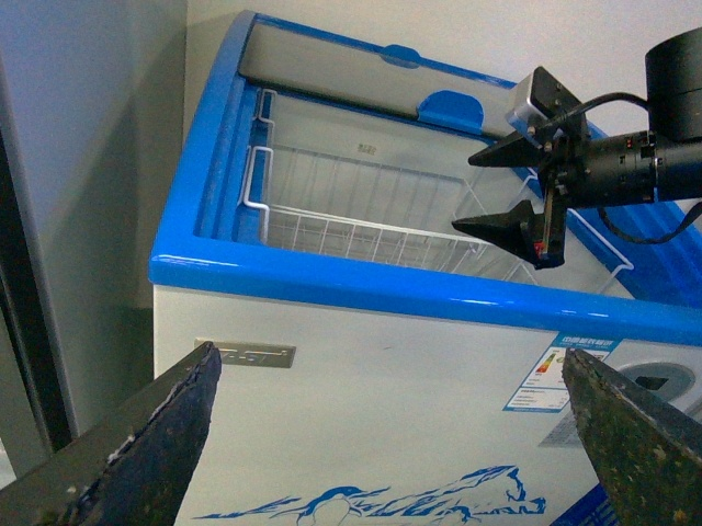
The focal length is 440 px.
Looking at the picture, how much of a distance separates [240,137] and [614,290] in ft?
1.448

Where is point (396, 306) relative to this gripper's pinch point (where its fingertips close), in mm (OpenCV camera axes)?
(23, 5, 201)

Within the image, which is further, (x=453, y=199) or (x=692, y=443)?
(x=453, y=199)

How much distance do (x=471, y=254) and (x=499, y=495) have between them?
0.355 metres

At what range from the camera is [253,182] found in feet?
1.379

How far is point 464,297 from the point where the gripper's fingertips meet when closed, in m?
0.221

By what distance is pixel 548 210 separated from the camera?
1.140 ft

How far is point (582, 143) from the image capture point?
339 millimetres

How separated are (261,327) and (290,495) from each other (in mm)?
245

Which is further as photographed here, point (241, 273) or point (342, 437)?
point (342, 437)

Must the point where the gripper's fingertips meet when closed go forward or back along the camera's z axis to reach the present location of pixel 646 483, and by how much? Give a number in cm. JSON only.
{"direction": "back", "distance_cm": 2.6}

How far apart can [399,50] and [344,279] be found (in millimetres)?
567

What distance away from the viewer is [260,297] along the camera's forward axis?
0.933ft

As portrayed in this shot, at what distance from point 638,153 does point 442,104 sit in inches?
9.40

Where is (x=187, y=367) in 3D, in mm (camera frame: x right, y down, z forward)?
(-32, 20, 86)

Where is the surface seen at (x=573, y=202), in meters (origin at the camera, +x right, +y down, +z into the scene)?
(0.179, -0.053, 0.349)

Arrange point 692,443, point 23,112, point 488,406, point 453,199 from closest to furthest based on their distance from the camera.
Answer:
1. point 692,443
2. point 23,112
3. point 488,406
4. point 453,199

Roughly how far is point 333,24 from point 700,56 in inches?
22.91

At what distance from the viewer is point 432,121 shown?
50.6cm

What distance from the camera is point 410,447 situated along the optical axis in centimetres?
42.3

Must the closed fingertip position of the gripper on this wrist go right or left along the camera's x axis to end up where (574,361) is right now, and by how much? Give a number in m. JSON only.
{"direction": "right", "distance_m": 0.041}

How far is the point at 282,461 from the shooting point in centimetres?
40.6

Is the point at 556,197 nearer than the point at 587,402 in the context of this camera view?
No

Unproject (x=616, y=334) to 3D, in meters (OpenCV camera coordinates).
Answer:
(0.220, 0.054, 0.357)

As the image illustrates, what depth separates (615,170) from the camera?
1.052ft

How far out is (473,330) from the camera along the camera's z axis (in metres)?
0.330

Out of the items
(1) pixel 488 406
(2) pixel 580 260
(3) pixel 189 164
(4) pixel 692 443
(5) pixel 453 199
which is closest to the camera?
(4) pixel 692 443
